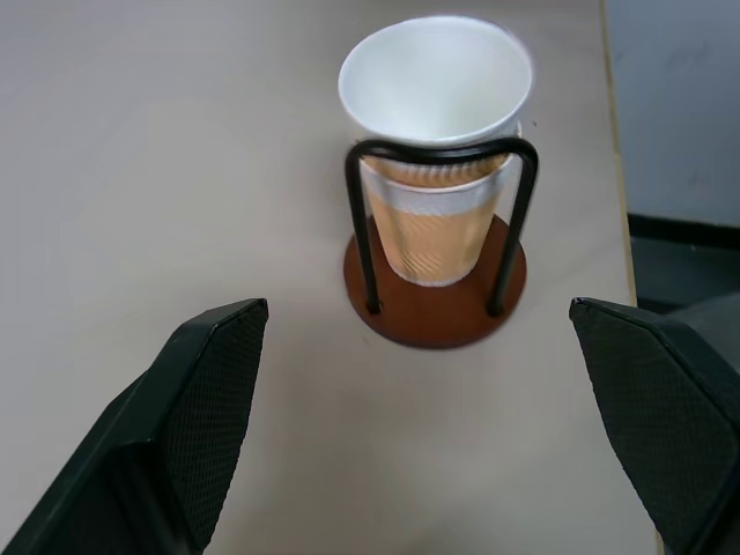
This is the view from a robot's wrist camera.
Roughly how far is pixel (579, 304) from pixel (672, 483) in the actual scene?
It comes to 0.040 m.

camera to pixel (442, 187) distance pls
Around 0.179 m.

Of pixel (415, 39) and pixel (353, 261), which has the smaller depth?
The nearer one is pixel (415, 39).

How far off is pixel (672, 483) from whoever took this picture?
Depth: 0.070 m.

